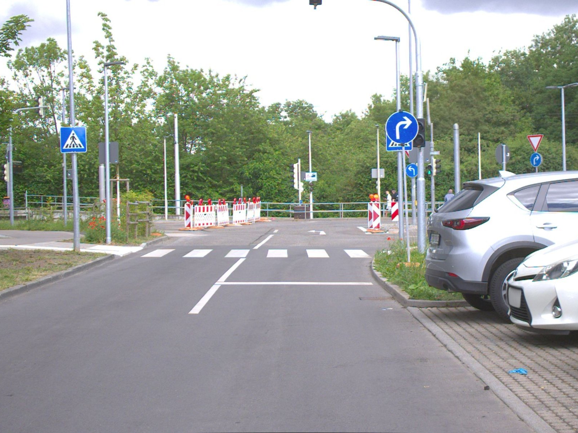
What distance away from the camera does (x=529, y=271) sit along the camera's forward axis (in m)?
11.9

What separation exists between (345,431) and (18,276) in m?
14.1

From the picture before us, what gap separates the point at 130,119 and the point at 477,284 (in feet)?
87.2

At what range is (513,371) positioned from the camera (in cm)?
1040

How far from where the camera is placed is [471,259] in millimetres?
13661

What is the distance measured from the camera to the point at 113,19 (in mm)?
39593

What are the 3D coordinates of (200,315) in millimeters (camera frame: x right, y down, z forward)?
(-1119, 1243, 15705)

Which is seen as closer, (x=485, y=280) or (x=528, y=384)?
(x=528, y=384)

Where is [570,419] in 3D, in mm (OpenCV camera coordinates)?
(1855, 1333, 8158)

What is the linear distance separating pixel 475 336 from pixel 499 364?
2303 millimetres

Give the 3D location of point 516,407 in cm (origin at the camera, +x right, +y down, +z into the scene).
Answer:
(162, 135, 879)

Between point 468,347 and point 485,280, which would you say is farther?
point 485,280

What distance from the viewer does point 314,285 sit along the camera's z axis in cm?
2091

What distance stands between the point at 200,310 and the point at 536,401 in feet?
25.9

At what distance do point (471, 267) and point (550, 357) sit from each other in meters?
2.65

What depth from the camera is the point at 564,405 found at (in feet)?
28.5

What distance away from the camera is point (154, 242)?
3642cm

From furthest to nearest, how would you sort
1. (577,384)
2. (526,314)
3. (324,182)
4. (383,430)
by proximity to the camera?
(324,182)
(526,314)
(577,384)
(383,430)

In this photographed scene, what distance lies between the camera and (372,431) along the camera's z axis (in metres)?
7.95

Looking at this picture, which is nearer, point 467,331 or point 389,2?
point 467,331

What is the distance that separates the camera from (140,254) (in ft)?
103

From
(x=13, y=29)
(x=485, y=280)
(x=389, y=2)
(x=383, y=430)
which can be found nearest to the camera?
(x=383, y=430)

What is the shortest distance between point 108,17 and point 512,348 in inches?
1169
